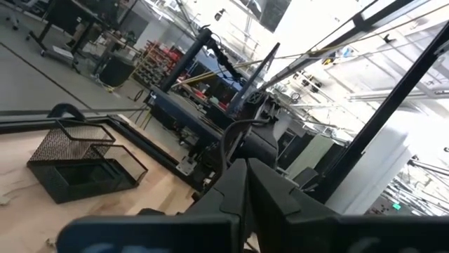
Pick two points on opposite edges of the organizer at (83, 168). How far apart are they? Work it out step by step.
Physical size: about 16.3 cm
Edges: (47, 134), (109, 192)
Size in pixels = sqrt((109 - 47)^2 + (192 - 134)^2) = 85 px
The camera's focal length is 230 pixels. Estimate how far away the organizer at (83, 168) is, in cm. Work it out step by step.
Depth = focal length * physical size / size in pixels = 230 * 16.3 / 85 = 44.1 cm
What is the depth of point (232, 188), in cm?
7.3
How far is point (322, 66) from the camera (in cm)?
450.9
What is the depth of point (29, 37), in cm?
389.5
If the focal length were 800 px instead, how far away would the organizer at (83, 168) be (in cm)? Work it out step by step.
Depth = focal length * physical size / size in pixels = 800 * 16.3 / 85 = 153.4 cm
